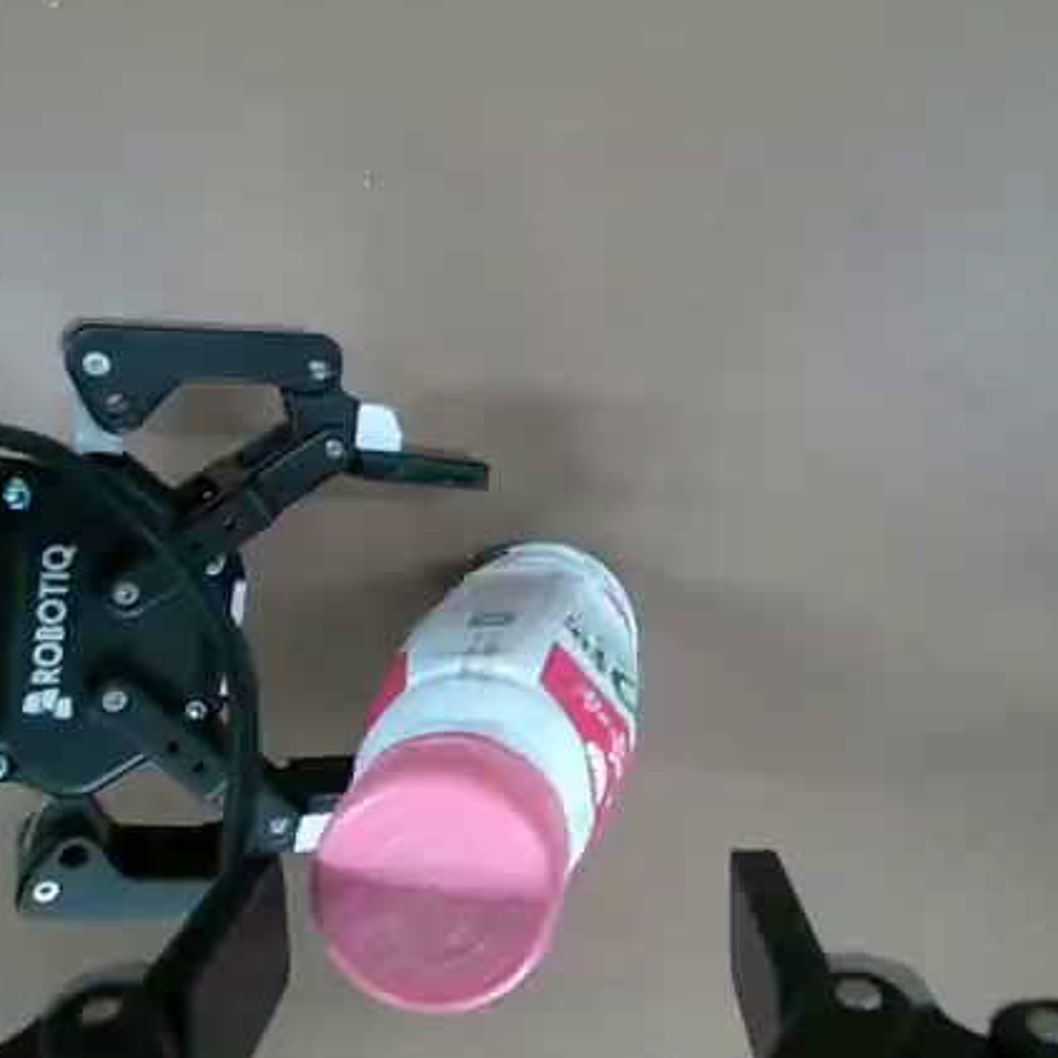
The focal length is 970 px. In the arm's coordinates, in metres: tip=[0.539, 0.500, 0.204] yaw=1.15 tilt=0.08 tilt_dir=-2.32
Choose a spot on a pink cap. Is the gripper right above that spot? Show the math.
Pink cap: at (445, 851)
Spot straight below the gripper: (514, 875)
Offset right in the image: about -0.009 m
Offset up in the image: about 0.009 m
Image right, in the arm's axes = (cos(yaw), sin(yaw)) = (cos(1.15), sin(1.15)) = (0.408, 0.913)
Image up, in the arm's axes = (-sin(yaw), cos(yaw)) = (-0.913, 0.408)
Move = offset right * image right + offset up * image up = -0.009 * (0.408, 0.913) + 0.009 * (-0.913, 0.408) = (-0.012, -0.005) m
New position = tip + move = (0.539, 0.500) + (-0.012, -0.005) = (0.527, 0.495) m
Length of the move = sqrt((-0.012)^2 + (-0.005)^2) = 0.013 m
Lined up (within 0.02 m)? 0.013 < 0.02, so yes
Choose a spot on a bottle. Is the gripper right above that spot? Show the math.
Bottle: at (495, 755)
Spot straight below the gripper: (514, 875)
Offset right in the image: about -0.004 m
Offset up in the image: about 0.019 m
Image right, in the arm's axes = (cos(yaw), sin(yaw)) = (cos(1.15), sin(1.15)) = (0.408, 0.913)
Image up, in the arm's axes = (-sin(yaw), cos(yaw)) = (-0.913, 0.408)
Move = offset right * image right + offset up * image up = -0.004 * (0.408, 0.913) + 0.019 * (-0.913, 0.408) = (-0.019, 0.004) m
New position = tip + move = (0.539, 0.500) + (-0.019, 0.004) = (0.520, 0.504) m
Length of the move = sqrt((-0.019)^2 + 0.004^2) = 0.019 m
Lined up (within 0.02 m)? 0.019 < 0.02, so yes
